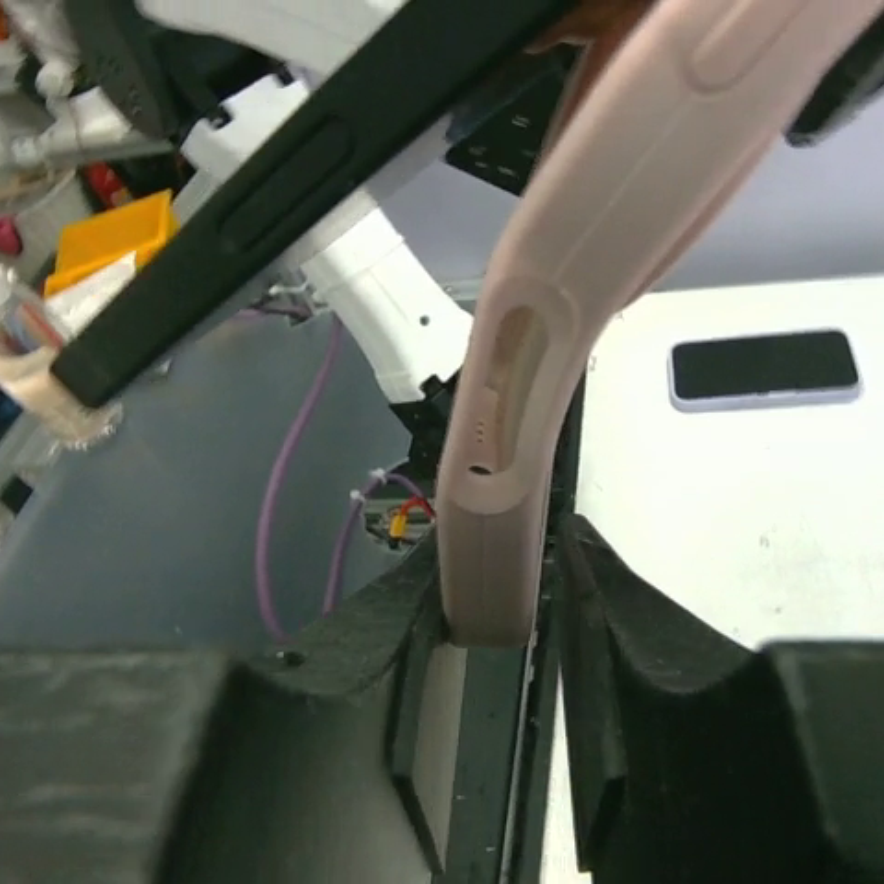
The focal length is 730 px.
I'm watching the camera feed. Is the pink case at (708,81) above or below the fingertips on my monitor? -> above
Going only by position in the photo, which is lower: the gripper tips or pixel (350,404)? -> the gripper tips
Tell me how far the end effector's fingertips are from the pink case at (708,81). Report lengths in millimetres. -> 103
